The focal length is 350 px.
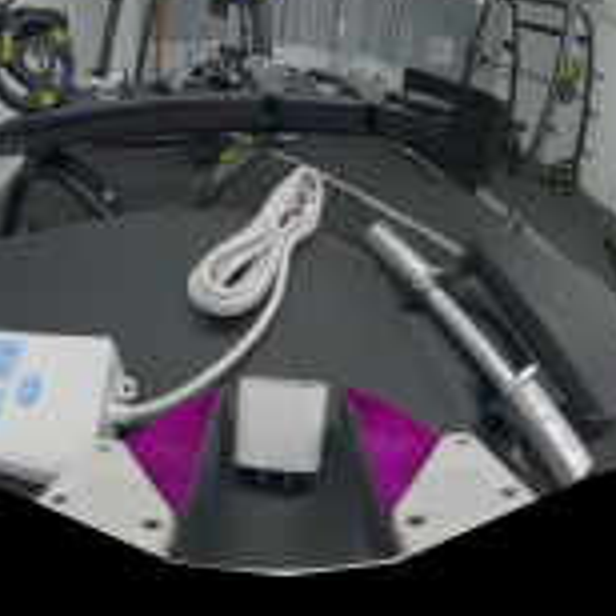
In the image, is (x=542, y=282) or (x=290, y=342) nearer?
(x=290, y=342)

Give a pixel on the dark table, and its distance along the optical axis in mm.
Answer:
(78,274), 259 mm

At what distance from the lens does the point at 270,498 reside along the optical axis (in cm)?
16.8

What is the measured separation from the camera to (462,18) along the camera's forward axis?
3.36 meters

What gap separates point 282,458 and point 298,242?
0.764 feet

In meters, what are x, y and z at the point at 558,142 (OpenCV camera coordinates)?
(3.072, -1.818, 3.006)

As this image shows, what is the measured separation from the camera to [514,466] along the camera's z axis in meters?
0.27

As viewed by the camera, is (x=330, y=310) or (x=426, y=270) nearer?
(x=330, y=310)

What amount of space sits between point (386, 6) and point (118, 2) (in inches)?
143.10

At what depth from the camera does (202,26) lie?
113.39 inches

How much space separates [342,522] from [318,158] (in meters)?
2.24

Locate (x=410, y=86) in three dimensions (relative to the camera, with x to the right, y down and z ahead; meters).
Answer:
(0.913, -1.844, 2.453)

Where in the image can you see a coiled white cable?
[254,254]

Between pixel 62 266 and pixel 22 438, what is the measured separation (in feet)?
0.62

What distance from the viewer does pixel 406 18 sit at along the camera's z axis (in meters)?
3.29

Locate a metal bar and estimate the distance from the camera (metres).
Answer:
(470, 326), 0.353 metres

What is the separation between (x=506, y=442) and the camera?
0.936ft

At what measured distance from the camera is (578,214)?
2.32 meters

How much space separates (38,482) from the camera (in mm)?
127
